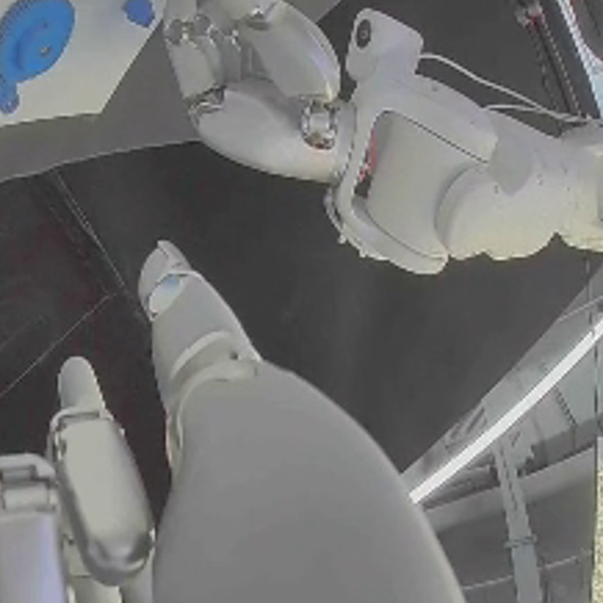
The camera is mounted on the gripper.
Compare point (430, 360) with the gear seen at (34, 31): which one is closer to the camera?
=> the gear seen at (34, 31)
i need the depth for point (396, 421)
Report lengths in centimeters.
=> 123.0 centimeters
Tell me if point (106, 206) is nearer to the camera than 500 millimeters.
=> no
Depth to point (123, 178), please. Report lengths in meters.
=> 0.863 meters
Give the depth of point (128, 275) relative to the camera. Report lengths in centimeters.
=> 92.0 centimeters
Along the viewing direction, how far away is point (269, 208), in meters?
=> 0.978 meters
